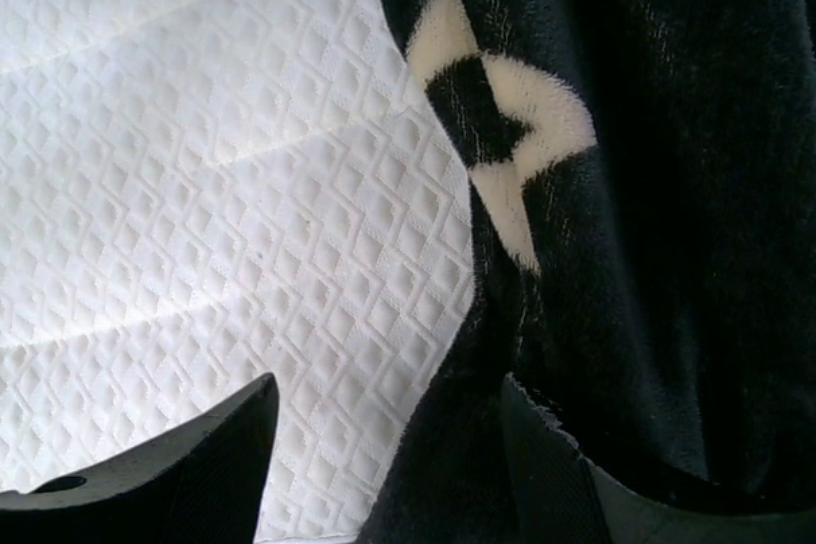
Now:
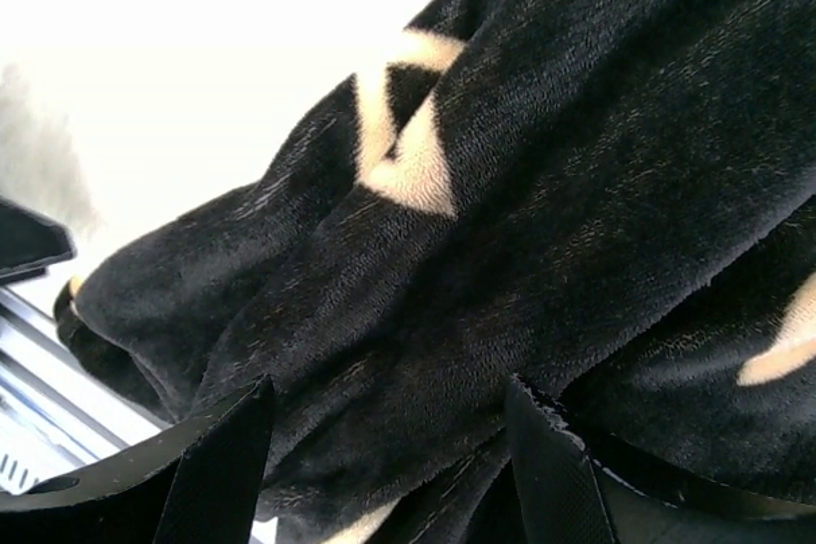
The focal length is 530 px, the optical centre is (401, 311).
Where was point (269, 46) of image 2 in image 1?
hidden
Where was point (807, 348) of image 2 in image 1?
out of view
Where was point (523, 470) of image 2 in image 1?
on the gripper
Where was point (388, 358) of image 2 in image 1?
hidden
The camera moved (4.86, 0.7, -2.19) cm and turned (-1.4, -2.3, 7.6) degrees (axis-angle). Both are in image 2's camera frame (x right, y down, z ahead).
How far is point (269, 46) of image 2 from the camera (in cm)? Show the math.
In image 1: hidden, so can't triangulate
Depth ≈ 30.2 cm
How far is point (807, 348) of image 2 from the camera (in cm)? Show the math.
In image 1: out of view, so can't triangulate
Depth ≈ 15.2 cm
